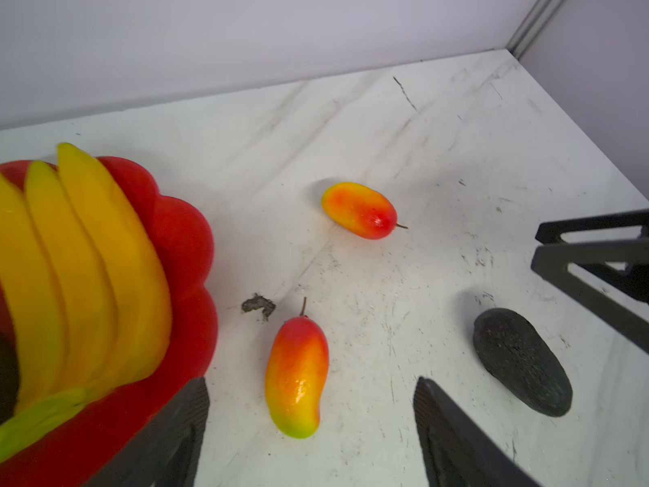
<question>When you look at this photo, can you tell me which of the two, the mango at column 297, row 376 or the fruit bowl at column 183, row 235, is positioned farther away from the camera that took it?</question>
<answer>The fruit bowl.</answer>
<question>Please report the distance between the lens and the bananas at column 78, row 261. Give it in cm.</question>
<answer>20.9 cm.</answer>
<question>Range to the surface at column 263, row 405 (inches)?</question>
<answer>9.1 in.</answer>
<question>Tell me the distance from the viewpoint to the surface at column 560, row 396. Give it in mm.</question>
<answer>238 mm.</answer>
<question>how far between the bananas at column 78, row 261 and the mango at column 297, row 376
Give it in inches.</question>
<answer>7.6 in.</answer>
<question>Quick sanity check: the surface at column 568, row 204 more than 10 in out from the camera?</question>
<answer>Yes.</answer>
